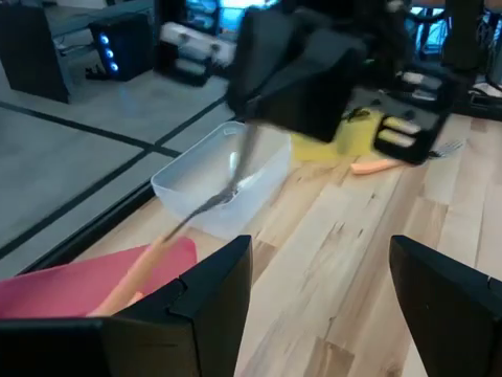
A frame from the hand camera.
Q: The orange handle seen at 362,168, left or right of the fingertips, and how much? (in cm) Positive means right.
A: 10.3
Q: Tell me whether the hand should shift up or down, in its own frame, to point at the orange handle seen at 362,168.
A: down
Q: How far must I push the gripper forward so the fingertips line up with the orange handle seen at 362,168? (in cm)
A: 42.1
